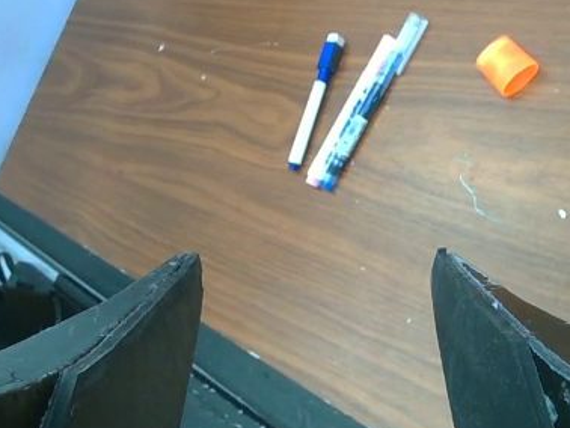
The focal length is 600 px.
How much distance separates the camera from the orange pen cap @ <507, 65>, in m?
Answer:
Maybe 0.354 m.
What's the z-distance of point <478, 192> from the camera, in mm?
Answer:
361 mm from the camera.
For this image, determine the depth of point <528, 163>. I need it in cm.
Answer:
Approximately 34.6 cm.
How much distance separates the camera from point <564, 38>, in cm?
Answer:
I'd estimate 35.2 cm.
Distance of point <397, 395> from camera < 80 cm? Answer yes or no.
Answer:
yes
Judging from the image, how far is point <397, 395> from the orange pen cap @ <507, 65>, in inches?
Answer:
roughly 8.4 in
